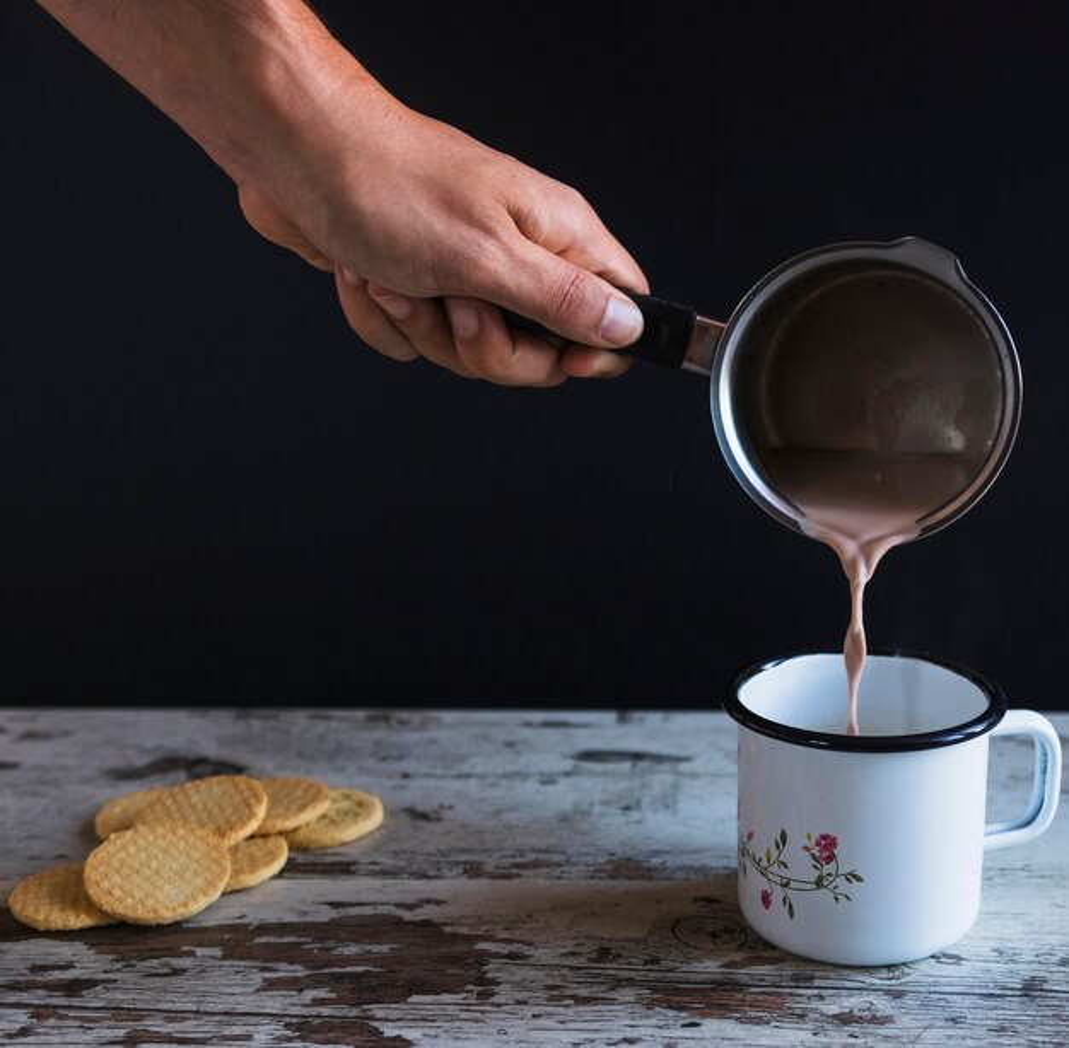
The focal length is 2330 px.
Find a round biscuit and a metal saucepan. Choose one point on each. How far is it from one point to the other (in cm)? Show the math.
Round biscuit: at (157, 873), depth ≈ 81.2 cm
Metal saucepan: at (852, 371), depth ≈ 79.8 cm
Difference across the image ≈ 29.6 cm
Depth difference = 81.2 - 79.8 = 1.4 cm
Total distance = sqrt(difference across the image^2 + depth difference^2) = sqrt(29.6^2 + 1.4^2) = 29.6 cm
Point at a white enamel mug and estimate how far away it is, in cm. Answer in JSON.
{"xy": [875, 803], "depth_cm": 74.4}
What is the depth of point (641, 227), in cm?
101.1
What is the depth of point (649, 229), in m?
1.011
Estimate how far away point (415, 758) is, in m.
0.960
